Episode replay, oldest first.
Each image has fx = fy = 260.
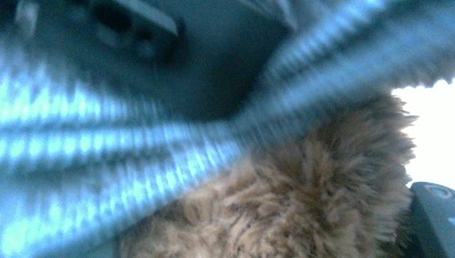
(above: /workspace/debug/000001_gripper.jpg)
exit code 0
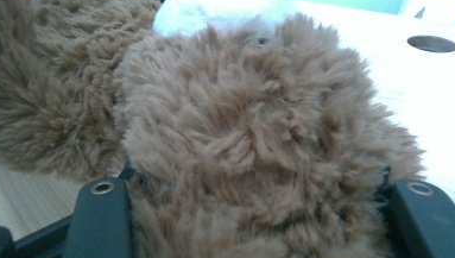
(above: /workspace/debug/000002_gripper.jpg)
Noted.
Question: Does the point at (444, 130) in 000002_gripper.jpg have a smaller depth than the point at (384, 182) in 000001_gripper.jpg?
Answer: no

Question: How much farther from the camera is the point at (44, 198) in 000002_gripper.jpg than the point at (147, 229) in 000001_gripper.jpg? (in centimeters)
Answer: 9.9 centimetres

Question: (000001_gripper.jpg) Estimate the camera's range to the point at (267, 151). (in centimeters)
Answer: 7.2 centimetres

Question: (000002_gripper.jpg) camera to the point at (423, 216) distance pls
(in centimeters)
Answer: 6.4 centimetres

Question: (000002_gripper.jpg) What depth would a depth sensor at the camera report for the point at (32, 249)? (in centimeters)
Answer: 6.4 centimetres

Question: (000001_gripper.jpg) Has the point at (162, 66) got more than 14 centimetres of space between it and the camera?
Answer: no

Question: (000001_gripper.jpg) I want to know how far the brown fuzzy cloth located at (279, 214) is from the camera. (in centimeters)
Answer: 6.9 centimetres

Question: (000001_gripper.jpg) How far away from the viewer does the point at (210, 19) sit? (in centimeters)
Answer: 6.7 centimetres

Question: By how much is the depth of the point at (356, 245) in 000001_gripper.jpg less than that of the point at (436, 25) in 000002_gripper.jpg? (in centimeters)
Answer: 28.6 centimetres

